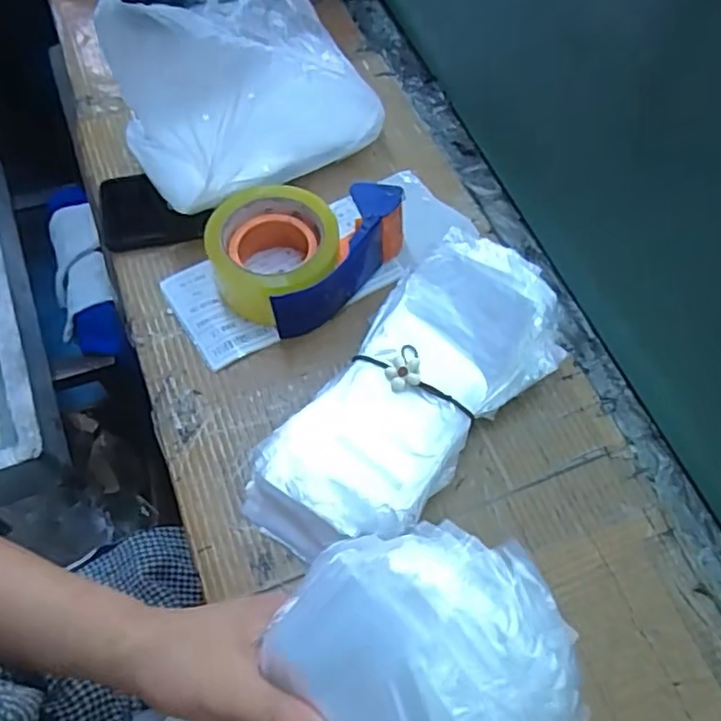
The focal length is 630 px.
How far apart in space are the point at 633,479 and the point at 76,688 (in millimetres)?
399

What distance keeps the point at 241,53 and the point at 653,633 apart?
0.51m

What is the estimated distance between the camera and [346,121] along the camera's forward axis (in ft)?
1.85

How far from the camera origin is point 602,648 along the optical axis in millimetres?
392

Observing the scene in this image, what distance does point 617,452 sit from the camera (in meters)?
0.46

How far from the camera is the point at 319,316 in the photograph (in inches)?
20.38

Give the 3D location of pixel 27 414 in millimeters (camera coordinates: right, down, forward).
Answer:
(-349, 59, 690)

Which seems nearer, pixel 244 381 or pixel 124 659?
pixel 124 659

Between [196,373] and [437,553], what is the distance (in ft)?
0.94

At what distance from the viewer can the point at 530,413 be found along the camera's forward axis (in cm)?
48.2

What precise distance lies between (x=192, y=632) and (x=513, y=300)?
30.3cm

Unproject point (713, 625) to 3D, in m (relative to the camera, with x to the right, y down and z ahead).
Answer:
(0.237, 0.178, 0.397)

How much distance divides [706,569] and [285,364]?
34.8cm

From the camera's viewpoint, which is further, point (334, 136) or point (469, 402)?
point (334, 136)

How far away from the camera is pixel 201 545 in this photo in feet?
1.44

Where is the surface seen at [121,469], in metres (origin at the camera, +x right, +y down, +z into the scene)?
(-0.374, 0.173, 1.012)

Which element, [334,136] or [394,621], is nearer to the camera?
[394,621]

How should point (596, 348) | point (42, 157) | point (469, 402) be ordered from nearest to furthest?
point (469, 402) → point (596, 348) → point (42, 157)

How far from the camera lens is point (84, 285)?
2.908 feet

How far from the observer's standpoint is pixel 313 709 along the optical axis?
0.887ft

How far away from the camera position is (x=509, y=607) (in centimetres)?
26.8

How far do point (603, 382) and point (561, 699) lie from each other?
0.29 meters

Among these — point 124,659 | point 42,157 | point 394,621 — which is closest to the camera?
point 394,621
